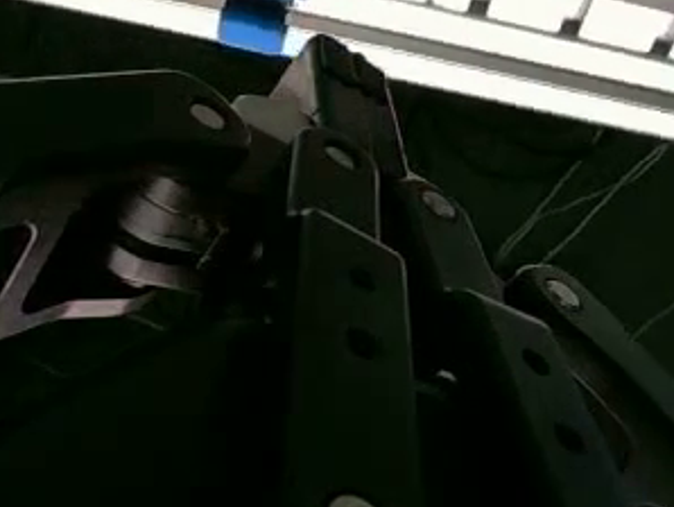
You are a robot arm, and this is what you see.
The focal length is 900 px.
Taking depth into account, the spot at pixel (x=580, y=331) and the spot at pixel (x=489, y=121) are 1281 mm apart.
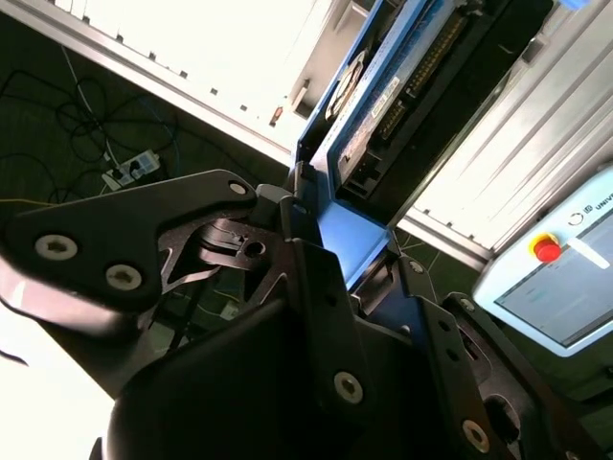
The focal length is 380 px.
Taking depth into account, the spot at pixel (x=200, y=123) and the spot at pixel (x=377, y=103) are 1296 mm apart.
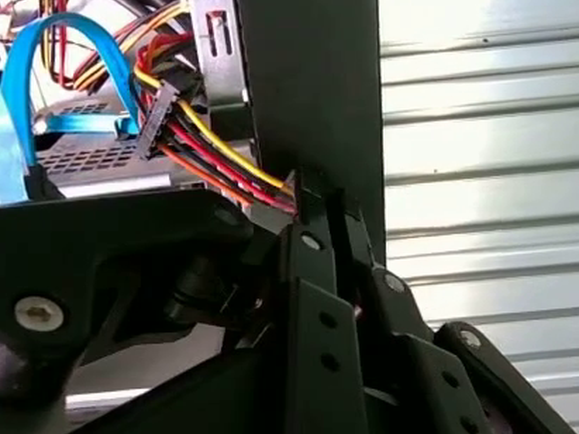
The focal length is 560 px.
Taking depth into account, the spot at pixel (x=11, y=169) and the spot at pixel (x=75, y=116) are 133 mm apart.
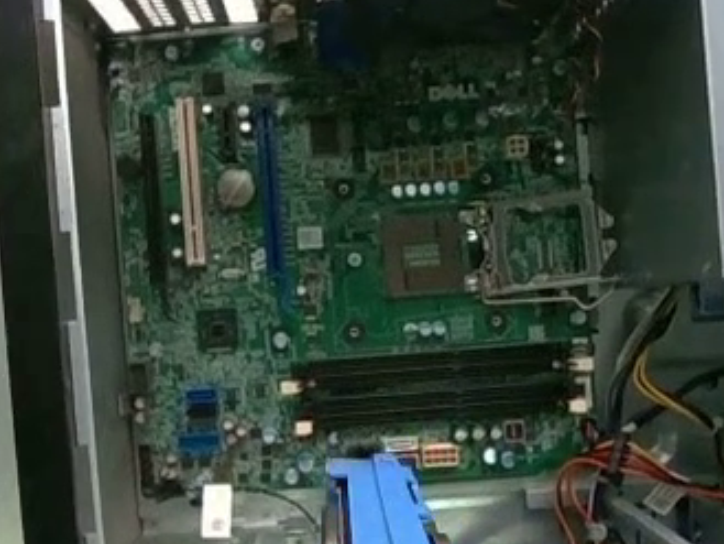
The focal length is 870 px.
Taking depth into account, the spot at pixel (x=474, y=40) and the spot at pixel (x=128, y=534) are 297 mm apart.
